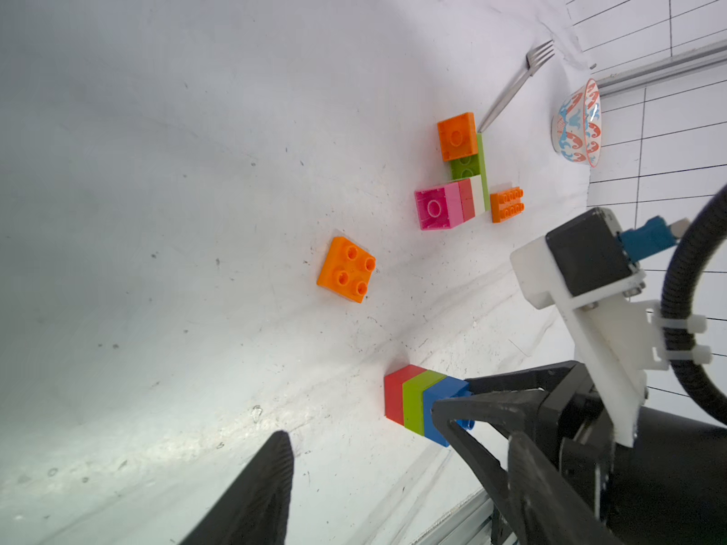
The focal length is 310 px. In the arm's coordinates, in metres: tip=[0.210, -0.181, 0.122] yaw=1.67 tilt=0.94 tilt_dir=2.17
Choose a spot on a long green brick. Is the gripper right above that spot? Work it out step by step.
Long green brick: pixel (426, 379)
Going straight down, the gripper lands at: (251, 366)
Offset right in the picture ≈ 0.110 m
Offset up in the picture ≈ -0.032 m
Picture right, in the arm's axes = (cos(yaw), sin(yaw)) = (cos(1.67), sin(1.67)) = (-0.099, 0.995)
Picture up, in the arm's axes = (-sin(yaw), cos(yaw)) = (-0.995, -0.099)
Move = offset right × picture right + offset up × picture up = 0.110 × (-0.099, 0.995) + (-0.032) × (-0.995, -0.099) = (0.021, 0.113) m
Target = tip + move = (0.210, -0.181) + (0.021, 0.113) = (0.231, -0.068) m
Distance to move = √(0.021² + 0.113²) = 0.115 m
Lined up (within 0.02 m)? 0.115 ≥ 0.02, so no
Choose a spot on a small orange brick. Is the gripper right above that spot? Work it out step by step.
Small orange brick: pixel (508, 207)
Going straight down, the gripper lands at: (251, 366)
Offset right in the picture ≈ 0.293 m
Offset up in the picture ≈ 0.106 m
Picture right, in the arm's axes = (cos(yaw), sin(yaw)) = (cos(1.67), sin(1.67)) = (-0.099, 0.995)
Picture up, in the arm's axes = (-sin(yaw), cos(yaw)) = (-0.995, -0.099)
Move = offset right × picture right + offset up × picture up = 0.293 × (-0.099, 0.995) + 0.106 × (-0.995, -0.099) = (-0.134, 0.281) m
Target = tip + move = (0.210, -0.181) + (-0.134, 0.281) = (0.076, 0.100) m
Distance to move = √((-0.134)² + 0.281²) = 0.311 m
Lined up (within 0.02 m)? 0.311 ≥ 0.02, so no
